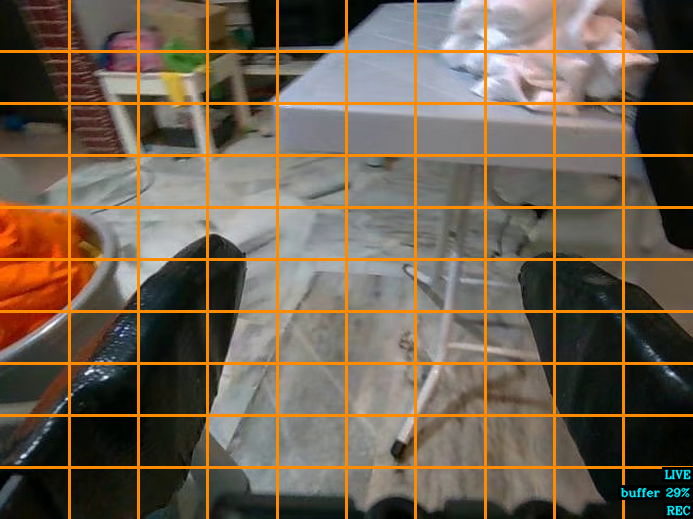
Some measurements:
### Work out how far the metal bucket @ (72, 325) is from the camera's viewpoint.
Roughly 0.418 m from the viewpoint.

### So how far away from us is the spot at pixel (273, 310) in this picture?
The camera is 1.216 m from the spot at pixel (273, 310).

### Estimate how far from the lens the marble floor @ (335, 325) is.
The marble floor @ (335, 325) sits about 1.155 m away.

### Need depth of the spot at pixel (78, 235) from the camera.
Somewhere near 0.536 m.

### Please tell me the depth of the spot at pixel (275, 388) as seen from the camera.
Roughly 1.015 m.

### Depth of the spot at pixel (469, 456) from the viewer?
I'd say 0.873 m.

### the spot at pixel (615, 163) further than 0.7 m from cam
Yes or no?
no

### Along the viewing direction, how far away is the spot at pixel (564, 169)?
I'd say 0.366 m.

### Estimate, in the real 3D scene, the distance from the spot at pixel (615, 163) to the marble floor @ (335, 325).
My estimate is 0.877 m.

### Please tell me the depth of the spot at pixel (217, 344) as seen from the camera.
0.085 m.

